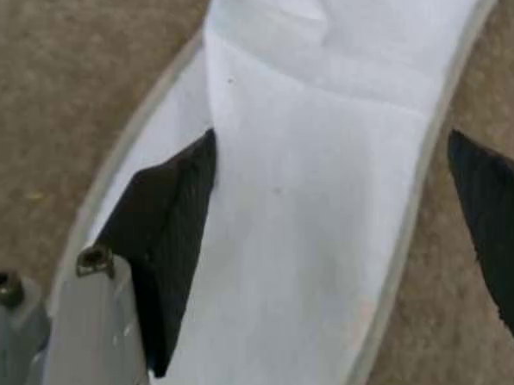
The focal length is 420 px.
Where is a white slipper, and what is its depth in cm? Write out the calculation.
Location: (322, 76)
Edges: (159, 80), (422, 176)
Apparent size = √((422 - 159)² + (176 - 80)²) = 280 px
Physical size ≈ 11.1 cm
Distance from the camera = focal length · physical size / apparent size = 420 · 11.1 / 280 = 16.6 cm
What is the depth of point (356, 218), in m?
0.160
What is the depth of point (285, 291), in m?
0.155
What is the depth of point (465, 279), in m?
0.166
